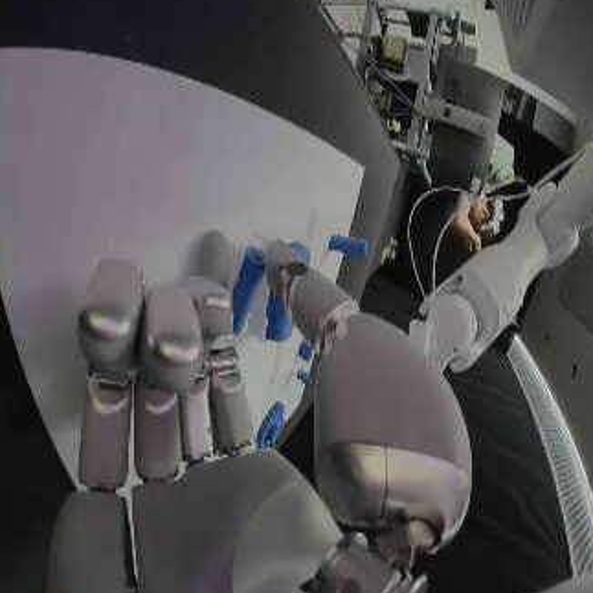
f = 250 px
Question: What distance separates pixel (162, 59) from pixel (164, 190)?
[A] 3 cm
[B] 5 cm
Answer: B

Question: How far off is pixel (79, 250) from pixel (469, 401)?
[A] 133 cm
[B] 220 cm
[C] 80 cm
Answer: B

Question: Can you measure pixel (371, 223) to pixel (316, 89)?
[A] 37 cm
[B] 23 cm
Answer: A

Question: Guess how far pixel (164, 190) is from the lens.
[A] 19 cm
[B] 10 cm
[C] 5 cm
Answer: B

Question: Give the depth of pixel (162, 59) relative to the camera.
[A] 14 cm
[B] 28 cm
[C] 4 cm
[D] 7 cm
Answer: D

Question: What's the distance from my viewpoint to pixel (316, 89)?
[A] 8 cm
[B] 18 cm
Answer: B

